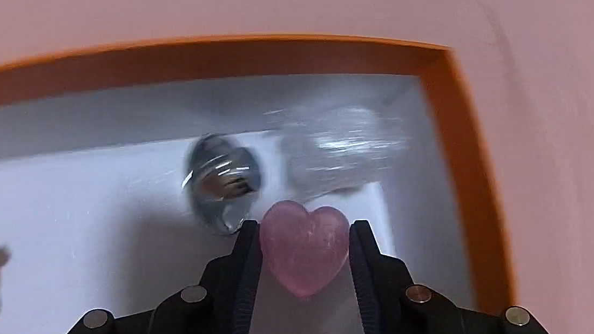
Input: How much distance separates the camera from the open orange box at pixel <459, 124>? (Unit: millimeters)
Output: 100 mm
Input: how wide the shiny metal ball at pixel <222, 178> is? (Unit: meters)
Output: 0.030 m
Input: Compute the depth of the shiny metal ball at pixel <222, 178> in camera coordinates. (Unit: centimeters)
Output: 12.6 cm
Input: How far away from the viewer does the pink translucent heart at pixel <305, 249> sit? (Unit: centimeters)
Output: 11.9 cm
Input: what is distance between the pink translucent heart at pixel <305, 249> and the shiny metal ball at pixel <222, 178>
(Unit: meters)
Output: 0.042 m
